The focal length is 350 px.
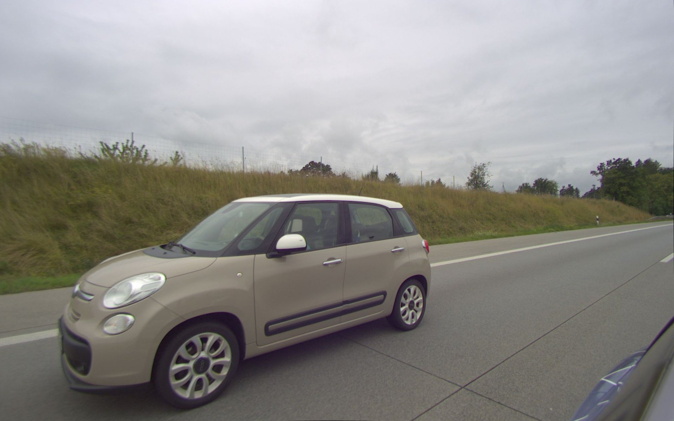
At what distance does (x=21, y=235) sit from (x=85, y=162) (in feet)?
14.4

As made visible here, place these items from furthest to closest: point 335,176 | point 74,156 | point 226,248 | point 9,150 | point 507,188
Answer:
point 507,188 > point 335,176 > point 74,156 > point 9,150 > point 226,248

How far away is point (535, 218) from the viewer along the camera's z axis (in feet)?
109

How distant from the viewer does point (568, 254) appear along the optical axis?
11.3 m

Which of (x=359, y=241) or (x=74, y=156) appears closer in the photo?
(x=359, y=241)

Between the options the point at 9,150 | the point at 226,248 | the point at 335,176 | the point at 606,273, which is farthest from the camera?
the point at 335,176

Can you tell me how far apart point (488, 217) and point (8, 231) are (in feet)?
91.7

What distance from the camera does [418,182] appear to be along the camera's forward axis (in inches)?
1074

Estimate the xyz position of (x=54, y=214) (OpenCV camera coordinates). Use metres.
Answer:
(-8.23, 0.23, 10.32)

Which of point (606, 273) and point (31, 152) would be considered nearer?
point (606, 273)

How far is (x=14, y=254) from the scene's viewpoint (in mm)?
8924

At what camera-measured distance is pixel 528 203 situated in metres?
36.9

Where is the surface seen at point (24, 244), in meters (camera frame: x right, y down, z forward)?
(-8.14, 0.96, 9.20)

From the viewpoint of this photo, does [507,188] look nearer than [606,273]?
No

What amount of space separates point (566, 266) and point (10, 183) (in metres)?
16.1

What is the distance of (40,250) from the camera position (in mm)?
9276

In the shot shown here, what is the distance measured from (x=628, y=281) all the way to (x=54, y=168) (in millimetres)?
16504

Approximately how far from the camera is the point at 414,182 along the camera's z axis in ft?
88.4

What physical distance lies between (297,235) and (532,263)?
7984 millimetres

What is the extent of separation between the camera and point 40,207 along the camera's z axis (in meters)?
10.5

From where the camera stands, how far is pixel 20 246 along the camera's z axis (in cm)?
914

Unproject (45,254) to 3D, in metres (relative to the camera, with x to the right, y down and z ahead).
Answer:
(-7.56, 1.22, 9.18)

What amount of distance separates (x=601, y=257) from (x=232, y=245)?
37.9 feet
